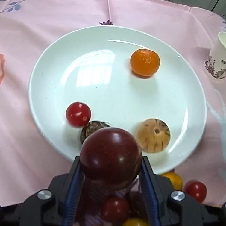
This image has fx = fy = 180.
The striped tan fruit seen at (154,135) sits 206 millimetres from the camera.
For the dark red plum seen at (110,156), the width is 37 millimetres.
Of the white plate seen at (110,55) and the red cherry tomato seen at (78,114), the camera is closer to the red cherry tomato.
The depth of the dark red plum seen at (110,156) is 100 millimetres.
